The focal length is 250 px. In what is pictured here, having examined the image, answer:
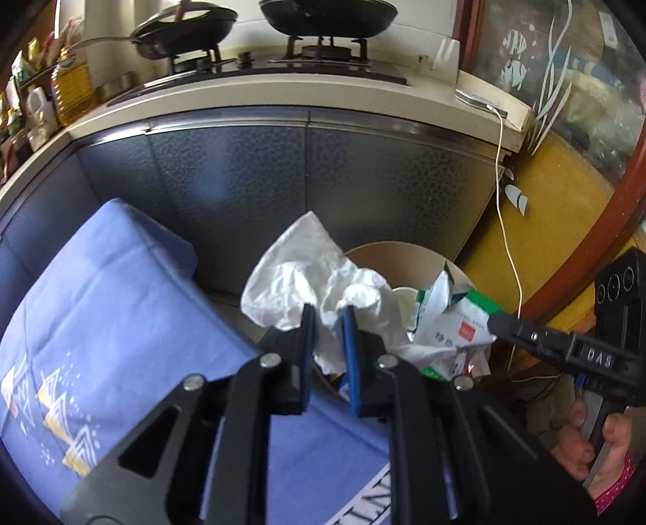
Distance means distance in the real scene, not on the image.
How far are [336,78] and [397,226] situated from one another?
1.061 feet

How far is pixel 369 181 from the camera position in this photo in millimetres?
449

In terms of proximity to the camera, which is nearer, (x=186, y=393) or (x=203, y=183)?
(x=186, y=393)

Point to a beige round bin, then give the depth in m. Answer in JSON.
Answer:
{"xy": [387, 252], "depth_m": 0.317}

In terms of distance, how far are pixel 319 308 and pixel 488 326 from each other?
0.131 metres

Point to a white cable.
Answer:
[504, 225]

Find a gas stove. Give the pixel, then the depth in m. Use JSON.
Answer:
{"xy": [279, 60], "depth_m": 0.419}

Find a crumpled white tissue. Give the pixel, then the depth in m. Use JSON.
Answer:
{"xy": [298, 278], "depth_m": 0.126}

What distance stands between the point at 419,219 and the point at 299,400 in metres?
0.491

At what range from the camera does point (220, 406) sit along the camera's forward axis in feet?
0.213

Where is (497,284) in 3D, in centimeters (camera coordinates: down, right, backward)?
(5.7, 33.9, -41.0)

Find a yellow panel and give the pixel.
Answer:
(556, 210)

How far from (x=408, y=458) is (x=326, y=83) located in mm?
405

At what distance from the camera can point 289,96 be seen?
0.329 metres

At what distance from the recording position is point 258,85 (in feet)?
1.038

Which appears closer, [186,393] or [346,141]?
[186,393]

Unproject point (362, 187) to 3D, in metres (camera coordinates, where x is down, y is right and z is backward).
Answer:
(-0.130, 0.068, -0.463)

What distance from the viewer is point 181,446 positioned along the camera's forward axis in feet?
0.133

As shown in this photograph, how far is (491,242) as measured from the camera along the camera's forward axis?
45.0cm

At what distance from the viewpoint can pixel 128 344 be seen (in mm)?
156

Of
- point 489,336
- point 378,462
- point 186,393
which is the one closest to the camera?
point 186,393

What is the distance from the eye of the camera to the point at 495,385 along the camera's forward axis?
0.351 metres
